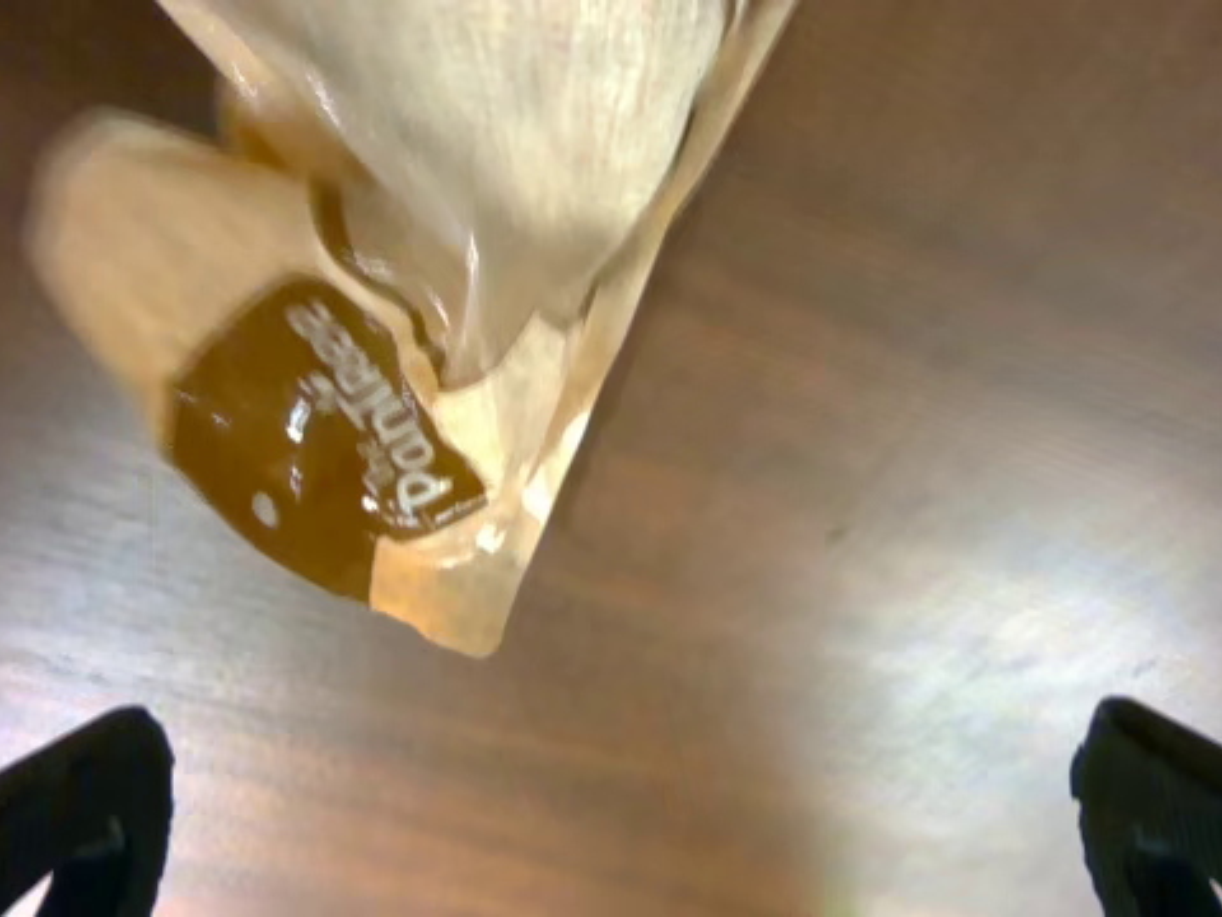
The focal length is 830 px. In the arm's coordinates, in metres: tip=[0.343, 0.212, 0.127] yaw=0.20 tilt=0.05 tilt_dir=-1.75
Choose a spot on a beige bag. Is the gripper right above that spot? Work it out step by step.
Beige bag: at (347, 284)
Going straight down, the gripper lands at: (674, 329)
Error right in the picture ≈ -0.066 m
Error up in the picture ≈ 0.025 m
Picture right, in the arm's axes = (cos(yaw), sin(yaw)) = (cos(0.20), sin(0.20)) = (0.980, 0.199)
Picture up, in the arm's axes = (-sin(yaw), cos(yaw)) = (-0.199, 0.980)
Move = error right · picture right + error up · picture up = -0.066 · (0.980, 0.199) + 0.025 · (-0.199, 0.980) = (-0.070, 0.011) m
Target = tip + move = (0.343, 0.212) + (-0.070, 0.011) = (0.273, 0.223) m
Length of the move = √((-0.070)² + 0.011²) = 0.071 m
Lined up (within 0.02 m)? 0.071 ≥ 0.02, so no
